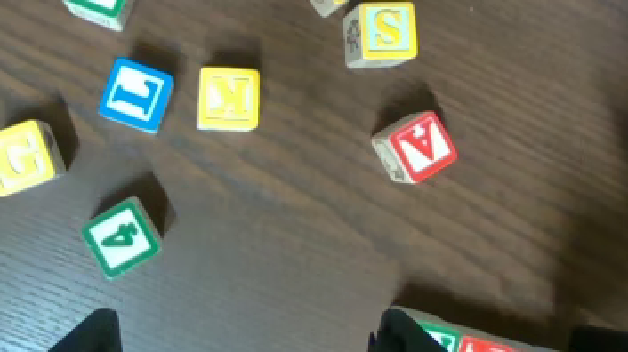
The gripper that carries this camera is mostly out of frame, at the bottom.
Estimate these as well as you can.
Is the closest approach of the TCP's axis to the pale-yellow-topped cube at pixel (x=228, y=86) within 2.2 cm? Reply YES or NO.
NO
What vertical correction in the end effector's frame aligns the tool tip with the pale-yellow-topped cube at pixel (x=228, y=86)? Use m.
0.033 m down.
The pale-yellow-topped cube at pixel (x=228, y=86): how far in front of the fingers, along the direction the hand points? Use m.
Roughly 0.204 m.
